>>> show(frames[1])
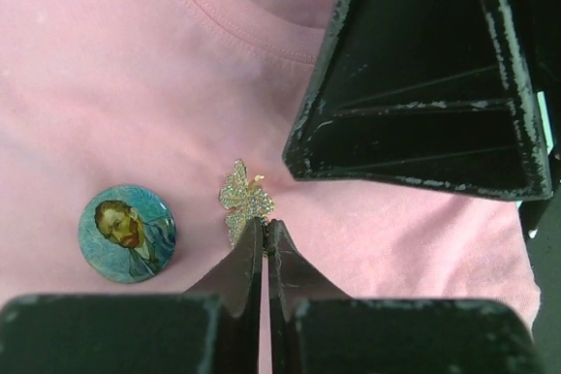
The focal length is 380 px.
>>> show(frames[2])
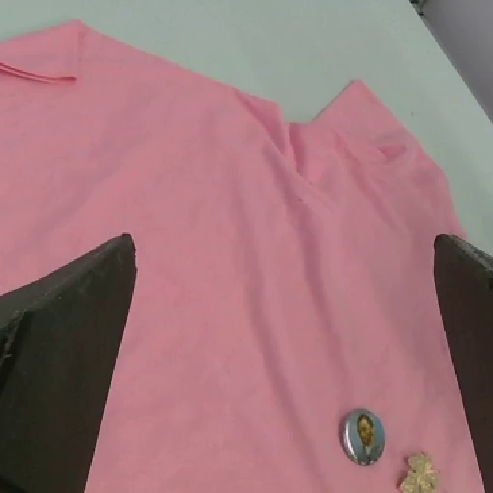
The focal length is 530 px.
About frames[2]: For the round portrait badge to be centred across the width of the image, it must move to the left.
